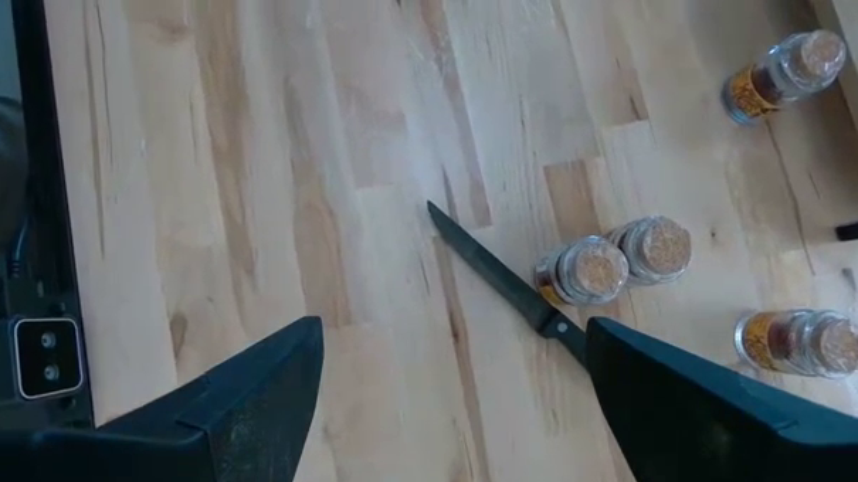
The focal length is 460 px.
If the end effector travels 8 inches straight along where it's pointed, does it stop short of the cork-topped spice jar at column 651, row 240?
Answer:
Nope.
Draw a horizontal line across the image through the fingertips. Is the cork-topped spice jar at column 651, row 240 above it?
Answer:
Yep.
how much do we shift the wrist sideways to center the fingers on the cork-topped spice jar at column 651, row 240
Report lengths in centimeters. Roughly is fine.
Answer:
right 12
